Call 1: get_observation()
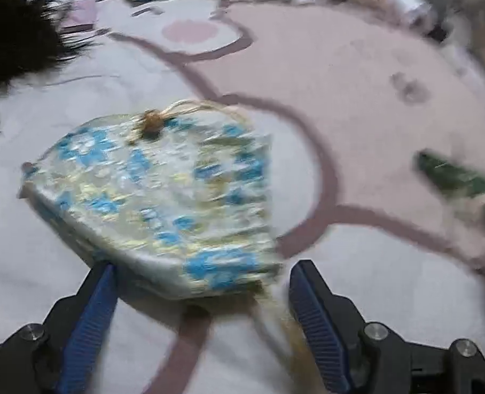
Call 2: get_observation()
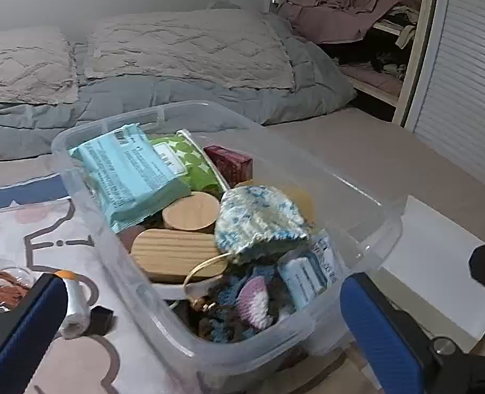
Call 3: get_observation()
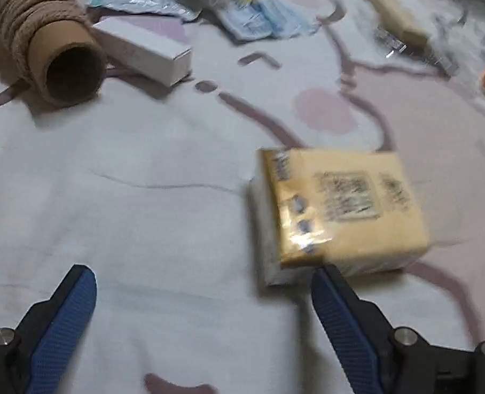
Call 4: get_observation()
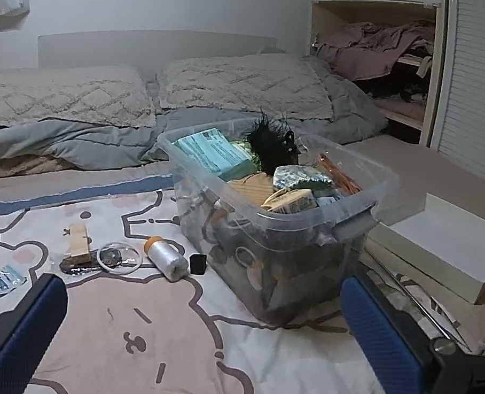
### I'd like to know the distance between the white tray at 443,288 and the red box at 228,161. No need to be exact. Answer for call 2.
46 centimetres

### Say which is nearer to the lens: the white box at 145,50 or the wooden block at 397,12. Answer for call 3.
the white box

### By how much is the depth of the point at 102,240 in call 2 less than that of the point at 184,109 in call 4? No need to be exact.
80 centimetres

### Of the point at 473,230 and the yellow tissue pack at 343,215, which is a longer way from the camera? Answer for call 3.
the point at 473,230

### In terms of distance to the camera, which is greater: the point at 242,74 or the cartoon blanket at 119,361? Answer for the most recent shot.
the point at 242,74

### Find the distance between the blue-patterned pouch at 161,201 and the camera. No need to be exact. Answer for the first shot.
12 centimetres

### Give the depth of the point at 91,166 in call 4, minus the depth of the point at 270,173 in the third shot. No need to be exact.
76 centimetres

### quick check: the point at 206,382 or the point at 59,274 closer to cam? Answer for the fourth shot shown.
the point at 206,382

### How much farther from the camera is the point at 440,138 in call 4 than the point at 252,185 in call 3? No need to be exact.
99 centimetres

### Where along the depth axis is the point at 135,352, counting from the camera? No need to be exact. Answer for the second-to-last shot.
10 centimetres

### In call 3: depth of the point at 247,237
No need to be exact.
14 centimetres

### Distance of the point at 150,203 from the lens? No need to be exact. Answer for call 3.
13 centimetres

